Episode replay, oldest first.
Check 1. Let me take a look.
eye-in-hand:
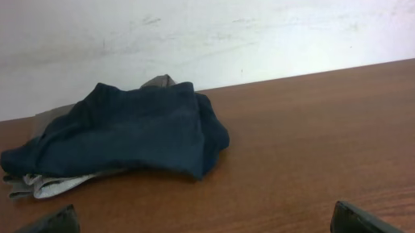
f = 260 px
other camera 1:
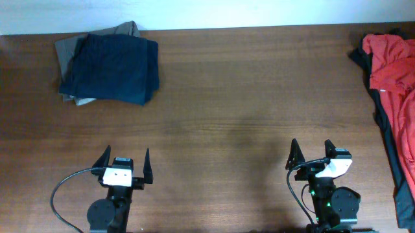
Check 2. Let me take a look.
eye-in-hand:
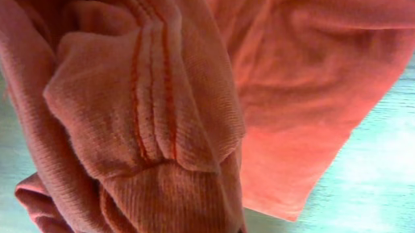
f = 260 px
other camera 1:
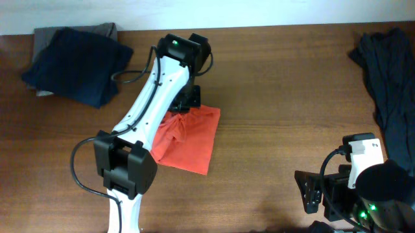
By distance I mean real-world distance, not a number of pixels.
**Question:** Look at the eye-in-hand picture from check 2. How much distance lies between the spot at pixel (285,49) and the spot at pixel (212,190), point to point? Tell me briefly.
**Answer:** Somewhere around 133 millimetres.

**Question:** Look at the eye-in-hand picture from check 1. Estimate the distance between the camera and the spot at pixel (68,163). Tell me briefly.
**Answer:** Roughly 363 millimetres.

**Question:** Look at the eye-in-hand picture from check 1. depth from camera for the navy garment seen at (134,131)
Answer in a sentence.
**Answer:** I'd say 397 millimetres.

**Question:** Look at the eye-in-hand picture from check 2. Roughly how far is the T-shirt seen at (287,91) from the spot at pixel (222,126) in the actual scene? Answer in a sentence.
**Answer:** My estimate is 118 millimetres.

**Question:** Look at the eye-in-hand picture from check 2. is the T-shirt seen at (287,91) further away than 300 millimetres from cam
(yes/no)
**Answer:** no

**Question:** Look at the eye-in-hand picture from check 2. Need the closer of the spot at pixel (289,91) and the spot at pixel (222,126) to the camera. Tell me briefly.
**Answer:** The spot at pixel (222,126), by the look of it.

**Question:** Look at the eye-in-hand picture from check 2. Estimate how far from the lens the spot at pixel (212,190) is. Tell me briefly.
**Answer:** 64 millimetres, roughly.

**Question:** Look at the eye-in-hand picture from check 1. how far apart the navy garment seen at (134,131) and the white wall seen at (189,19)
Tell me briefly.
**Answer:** Approximately 290 millimetres.

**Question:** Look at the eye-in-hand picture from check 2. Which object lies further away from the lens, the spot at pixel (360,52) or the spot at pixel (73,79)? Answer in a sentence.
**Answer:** The spot at pixel (360,52) is more distant.

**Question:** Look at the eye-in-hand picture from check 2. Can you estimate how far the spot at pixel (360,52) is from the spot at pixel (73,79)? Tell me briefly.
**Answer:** Straight line: 165 millimetres.

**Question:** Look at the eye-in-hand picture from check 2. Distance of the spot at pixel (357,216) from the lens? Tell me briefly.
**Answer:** 278 millimetres from the camera.

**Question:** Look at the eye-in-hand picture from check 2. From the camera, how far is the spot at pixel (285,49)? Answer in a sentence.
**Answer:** It's about 171 millimetres away.

